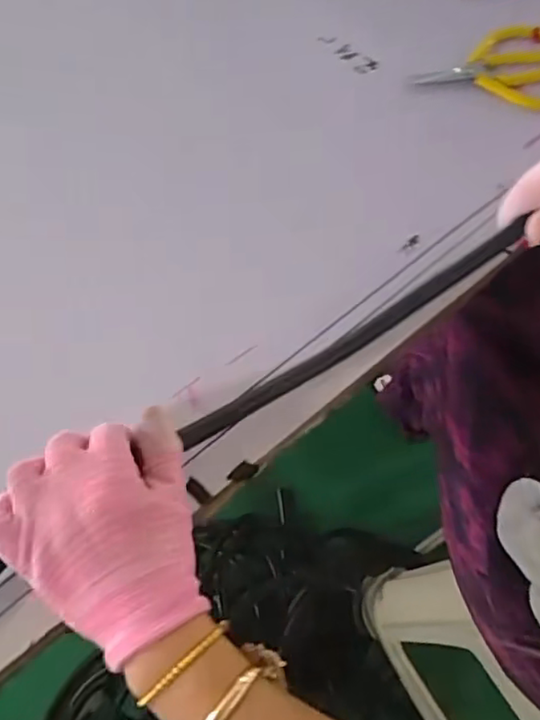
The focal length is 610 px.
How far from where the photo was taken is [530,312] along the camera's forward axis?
57.6 centimetres

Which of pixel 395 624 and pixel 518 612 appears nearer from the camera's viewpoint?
pixel 518 612

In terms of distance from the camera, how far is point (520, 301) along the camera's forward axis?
580 mm

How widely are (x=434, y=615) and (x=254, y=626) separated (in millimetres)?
351

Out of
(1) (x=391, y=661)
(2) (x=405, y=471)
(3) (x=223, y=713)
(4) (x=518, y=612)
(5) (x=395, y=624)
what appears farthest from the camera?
(2) (x=405, y=471)

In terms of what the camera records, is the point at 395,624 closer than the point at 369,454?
Yes

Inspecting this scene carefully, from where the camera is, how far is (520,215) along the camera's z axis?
43.9 centimetres

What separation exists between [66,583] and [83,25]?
564mm

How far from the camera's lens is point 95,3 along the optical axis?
623 millimetres

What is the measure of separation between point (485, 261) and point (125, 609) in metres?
0.33

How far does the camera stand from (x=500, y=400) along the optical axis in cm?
55.5

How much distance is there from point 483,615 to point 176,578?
31.4 centimetres

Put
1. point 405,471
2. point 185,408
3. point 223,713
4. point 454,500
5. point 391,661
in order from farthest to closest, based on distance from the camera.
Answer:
1. point 405,471
2. point 391,661
3. point 454,500
4. point 185,408
5. point 223,713

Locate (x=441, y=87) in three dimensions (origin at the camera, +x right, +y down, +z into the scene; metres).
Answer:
(0.160, -0.253, 0.552)

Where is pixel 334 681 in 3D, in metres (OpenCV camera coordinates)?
(0.092, 0.447, 0.877)

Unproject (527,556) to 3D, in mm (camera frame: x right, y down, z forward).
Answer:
(192, 146, 459)

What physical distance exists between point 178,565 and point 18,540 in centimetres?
8.5

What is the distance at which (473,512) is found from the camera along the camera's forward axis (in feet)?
1.73

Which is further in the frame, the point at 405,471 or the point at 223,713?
the point at 405,471

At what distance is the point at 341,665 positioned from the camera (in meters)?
0.91

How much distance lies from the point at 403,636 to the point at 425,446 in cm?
35.6

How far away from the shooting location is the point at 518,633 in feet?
1.52

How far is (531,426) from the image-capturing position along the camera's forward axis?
532 mm
